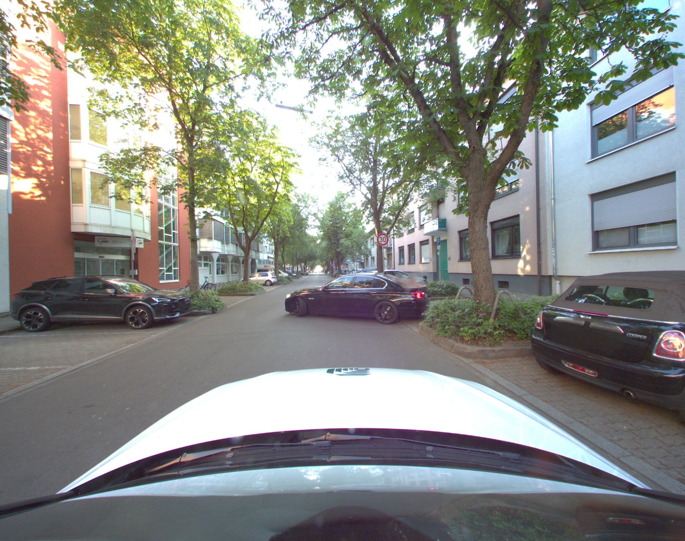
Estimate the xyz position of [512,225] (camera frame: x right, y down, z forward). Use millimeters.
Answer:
(8021, -2092, 12327)

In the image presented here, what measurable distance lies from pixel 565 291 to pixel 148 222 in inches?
741

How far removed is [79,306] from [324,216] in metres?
25.2

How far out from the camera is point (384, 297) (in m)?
7.49

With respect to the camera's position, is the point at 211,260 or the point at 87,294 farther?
the point at 211,260

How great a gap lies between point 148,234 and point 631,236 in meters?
21.1

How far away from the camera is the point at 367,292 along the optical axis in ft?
25.3

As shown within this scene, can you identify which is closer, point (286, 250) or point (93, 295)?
point (93, 295)

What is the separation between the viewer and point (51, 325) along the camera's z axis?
24.8 feet

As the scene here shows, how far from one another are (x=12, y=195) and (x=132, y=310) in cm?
547

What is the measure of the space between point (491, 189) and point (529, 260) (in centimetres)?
838

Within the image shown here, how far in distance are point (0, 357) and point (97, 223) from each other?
9331 mm

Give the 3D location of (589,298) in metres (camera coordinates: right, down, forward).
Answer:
(3.03, 0.34, 3.21)

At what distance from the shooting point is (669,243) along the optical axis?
6.82m

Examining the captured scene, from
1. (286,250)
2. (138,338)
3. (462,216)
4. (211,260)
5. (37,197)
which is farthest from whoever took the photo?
(286,250)

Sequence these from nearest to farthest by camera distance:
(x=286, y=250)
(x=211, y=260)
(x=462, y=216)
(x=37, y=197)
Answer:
1. (x=37, y=197)
2. (x=462, y=216)
3. (x=211, y=260)
4. (x=286, y=250)

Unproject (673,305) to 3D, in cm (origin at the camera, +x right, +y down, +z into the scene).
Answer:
(322, 33, 253)

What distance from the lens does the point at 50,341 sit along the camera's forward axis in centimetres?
649

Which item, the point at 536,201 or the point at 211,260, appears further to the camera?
the point at 211,260

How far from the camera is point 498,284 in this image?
43.8 ft

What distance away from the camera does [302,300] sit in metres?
8.72

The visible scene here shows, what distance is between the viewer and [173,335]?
22.1 feet

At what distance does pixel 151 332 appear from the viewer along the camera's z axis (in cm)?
718
